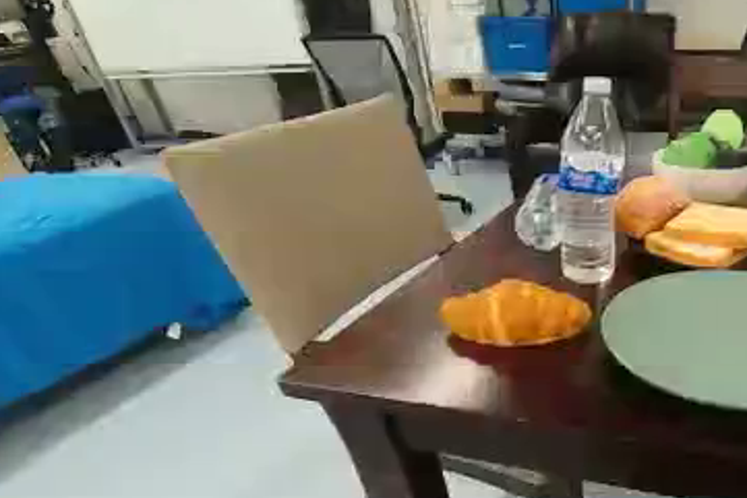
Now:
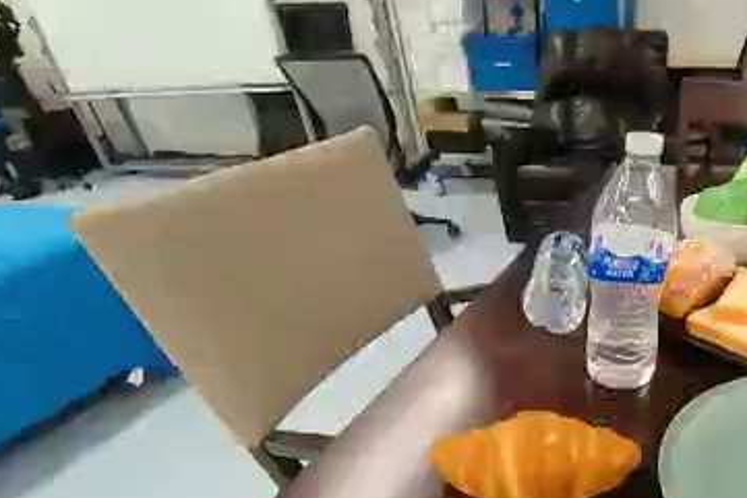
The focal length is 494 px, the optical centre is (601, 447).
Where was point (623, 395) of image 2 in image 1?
[588, 288]
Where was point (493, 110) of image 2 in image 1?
[507, 91]
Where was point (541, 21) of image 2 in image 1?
[554, 5]
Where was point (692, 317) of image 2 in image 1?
[649, 236]
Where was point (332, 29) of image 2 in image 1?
[354, 11]
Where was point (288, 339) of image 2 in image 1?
[326, 263]
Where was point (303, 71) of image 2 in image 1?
[326, 50]
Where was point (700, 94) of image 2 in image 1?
[688, 69]
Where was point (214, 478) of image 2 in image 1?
[247, 418]
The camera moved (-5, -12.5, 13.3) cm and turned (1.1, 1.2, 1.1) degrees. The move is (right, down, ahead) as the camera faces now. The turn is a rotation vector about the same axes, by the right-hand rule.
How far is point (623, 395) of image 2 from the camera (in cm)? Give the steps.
Match in image 1: (588, 288)
Lens distortion: small
Without the rotation = (588, 288) rotated by (-1.1, -1.2, -1.1) degrees = (575, 299)
Parallax in y = 299 − 395 = -96 px
Pixels from centre = 299 − 447 = -148 px
Depth = (focal length × move down − pixels from centre × move ahead) ÷ parallax = (494 × (-12.5) − (-148) × 13.3) ÷ (-96) = (-6175 − (-1968.4)) ÷ (-96) = -4206.6 ÷ (-96) = 43.8 cm
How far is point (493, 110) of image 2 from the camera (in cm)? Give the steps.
Match in image 1: (507, 91)
Lens distortion: small
Without the rotation = (507, 91) rotated by (-1.1, -1.2, -1.1) degrees = (491, 106)
Parallax in y = 106 − 110 = -4 px, too small to triangulate
Depth by eye ≈ 319.9 cm
